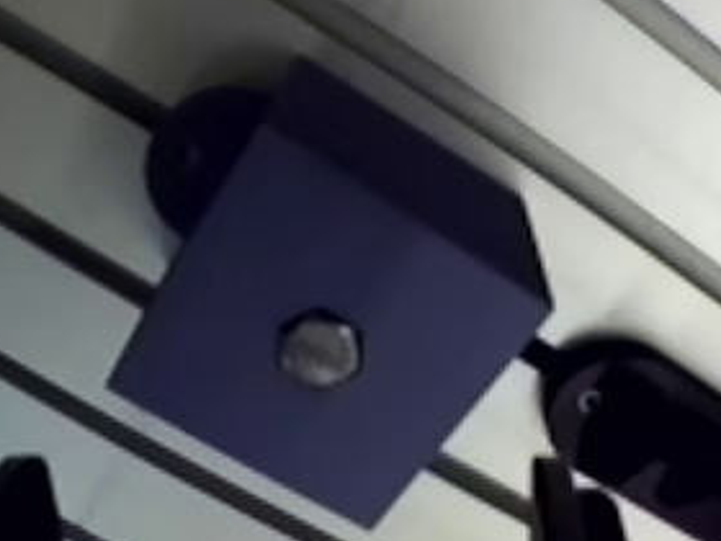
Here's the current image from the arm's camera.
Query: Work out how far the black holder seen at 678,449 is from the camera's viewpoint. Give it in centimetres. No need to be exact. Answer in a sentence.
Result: Relative to the camera, the black holder seen at 678,449 sits at a depth of 27 cm.
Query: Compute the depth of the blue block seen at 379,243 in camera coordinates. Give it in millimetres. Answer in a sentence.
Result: The blue block seen at 379,243 has a depth from the camera of 208 mm.
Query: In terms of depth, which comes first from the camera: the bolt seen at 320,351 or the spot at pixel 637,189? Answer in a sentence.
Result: Of the bolt seen at 320,351 and the spot at pixel 637,189, nearest the camera position is the bolt seen at 320,351.
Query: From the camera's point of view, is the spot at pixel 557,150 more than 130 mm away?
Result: Yes.
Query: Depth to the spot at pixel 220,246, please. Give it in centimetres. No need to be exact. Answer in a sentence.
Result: Relative to the camera, the spot at pixel 220,246 sits at a depth of 21 cm.
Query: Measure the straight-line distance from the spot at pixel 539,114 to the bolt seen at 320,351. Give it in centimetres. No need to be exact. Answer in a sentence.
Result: The vector from the spot at pixel 539,114 to the bolt seen at 320,351 has a length of 10 cm.
